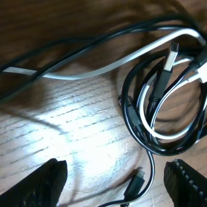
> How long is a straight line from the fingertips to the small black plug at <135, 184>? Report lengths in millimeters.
90
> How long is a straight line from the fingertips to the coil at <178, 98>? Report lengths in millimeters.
94
